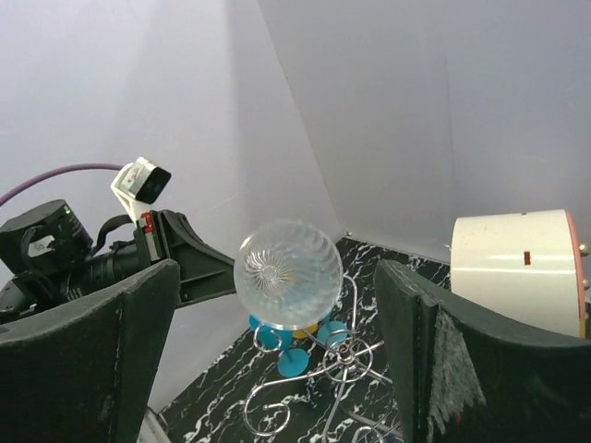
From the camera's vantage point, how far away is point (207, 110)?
0.828m

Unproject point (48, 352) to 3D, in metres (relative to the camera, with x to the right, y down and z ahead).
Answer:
(-0.046, 0.024, 0.067)

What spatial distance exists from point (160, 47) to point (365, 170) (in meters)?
0.559

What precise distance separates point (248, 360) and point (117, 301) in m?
0.846

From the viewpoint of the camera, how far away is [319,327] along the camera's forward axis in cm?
88.2

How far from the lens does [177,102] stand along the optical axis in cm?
78.3

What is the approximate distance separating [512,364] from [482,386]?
0.040 feet

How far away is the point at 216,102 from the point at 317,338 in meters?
0.597

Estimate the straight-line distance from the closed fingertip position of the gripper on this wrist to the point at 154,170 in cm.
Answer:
27.1

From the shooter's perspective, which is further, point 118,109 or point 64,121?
point 118,109

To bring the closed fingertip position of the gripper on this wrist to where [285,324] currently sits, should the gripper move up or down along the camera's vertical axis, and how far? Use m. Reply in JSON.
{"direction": "down", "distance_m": 0.035}

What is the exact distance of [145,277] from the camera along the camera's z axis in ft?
0.379

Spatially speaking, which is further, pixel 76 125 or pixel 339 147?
pixel 339 147

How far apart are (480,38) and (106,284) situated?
0.671m

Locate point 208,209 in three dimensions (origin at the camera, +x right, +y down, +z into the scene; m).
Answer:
(-0.211, -0.036, 0.873)

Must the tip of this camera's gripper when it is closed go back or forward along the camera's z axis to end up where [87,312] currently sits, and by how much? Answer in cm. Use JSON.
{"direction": "back", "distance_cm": 6.3}

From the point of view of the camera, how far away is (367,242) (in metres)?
1.099

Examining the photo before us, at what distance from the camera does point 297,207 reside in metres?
1.055

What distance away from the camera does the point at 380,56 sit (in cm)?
74.6

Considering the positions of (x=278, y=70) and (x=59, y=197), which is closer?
(x=59, y=197)

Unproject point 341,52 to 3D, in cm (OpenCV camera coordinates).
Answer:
(10.0, -38.3, 80.2)

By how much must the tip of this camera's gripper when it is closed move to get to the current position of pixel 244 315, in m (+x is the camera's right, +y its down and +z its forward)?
(-0.135, 0.231, 0.849)

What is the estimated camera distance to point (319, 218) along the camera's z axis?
3.679ft

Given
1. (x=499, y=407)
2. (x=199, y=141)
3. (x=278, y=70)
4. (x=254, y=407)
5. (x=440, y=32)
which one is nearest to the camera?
(x=499, y=407)

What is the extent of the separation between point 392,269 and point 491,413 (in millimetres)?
62

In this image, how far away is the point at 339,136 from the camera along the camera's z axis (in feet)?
3.132

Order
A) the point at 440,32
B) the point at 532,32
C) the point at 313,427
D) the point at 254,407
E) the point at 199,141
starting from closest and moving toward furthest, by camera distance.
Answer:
1. the point at 532,32
2. the point at 440,32
3. the point at 313,427
4. the point at 254,407
5. the point at 199,141
